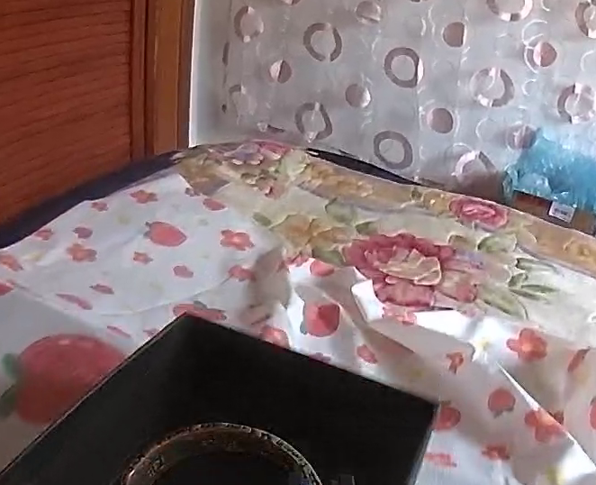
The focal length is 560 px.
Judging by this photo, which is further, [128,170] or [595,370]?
[128,170]

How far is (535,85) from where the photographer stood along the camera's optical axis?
1.75 m

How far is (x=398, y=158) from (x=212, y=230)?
118.9 cm

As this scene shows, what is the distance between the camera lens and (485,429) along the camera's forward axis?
60.0 cm

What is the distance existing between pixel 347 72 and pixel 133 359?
1.94 meters

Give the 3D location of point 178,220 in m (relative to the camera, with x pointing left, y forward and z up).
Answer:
(0.224, 1.034, 0.046)

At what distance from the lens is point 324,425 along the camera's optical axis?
0.774 feet

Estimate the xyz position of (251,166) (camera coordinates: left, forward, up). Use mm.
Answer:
(110, 1320, 184)

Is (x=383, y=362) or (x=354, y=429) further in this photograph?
(x=383, y=362)

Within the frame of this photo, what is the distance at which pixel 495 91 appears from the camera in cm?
181.4

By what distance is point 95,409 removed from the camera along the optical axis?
208 mm

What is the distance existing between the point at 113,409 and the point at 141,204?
34.23 inches

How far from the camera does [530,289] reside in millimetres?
989

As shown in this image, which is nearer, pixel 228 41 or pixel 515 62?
pixel 515 62

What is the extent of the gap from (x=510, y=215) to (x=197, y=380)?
1134 millimetres

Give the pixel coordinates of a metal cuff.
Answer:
(215, 459)

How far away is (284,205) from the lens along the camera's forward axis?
1.21 m

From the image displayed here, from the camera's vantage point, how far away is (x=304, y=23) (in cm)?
201.0
